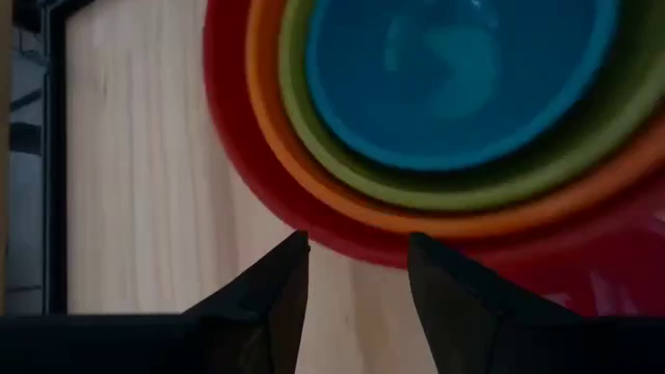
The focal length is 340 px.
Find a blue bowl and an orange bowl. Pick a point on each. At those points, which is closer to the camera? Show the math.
Blue bowl: at (444, 77), depth: about 20.6 cm
Orange bowl: at (640, 157), depth: about 11.9 cm
Depths: 11.9 < 20.6
Closer: orange bowl
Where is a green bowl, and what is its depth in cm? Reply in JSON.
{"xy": [601, 123], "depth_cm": 13.5}
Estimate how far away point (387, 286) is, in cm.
25.2
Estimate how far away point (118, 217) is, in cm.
39.3
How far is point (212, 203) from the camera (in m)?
0.332
